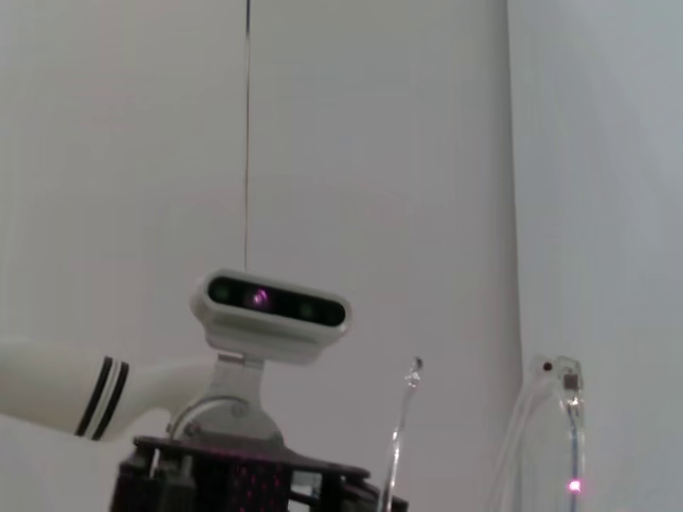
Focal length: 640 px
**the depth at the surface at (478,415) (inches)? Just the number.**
32.8

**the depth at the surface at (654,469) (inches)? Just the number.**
24.2

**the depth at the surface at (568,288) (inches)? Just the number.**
29.6

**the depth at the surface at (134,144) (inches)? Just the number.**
29.9

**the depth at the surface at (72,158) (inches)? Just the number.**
29.2

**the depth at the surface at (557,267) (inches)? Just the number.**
30.4

